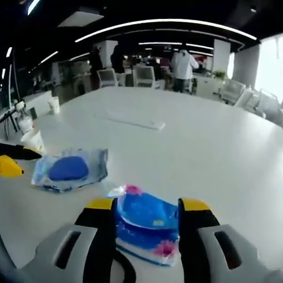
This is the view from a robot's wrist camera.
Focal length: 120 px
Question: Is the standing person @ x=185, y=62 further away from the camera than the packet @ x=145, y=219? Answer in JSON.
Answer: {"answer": true}

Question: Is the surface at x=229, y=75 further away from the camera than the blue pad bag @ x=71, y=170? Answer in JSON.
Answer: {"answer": true}

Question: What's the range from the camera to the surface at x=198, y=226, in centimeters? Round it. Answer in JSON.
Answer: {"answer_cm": 6}

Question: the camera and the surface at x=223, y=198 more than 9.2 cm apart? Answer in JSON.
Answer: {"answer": true}

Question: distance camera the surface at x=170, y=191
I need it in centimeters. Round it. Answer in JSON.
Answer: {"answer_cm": 23}

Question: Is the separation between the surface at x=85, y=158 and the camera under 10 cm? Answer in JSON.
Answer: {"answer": false}

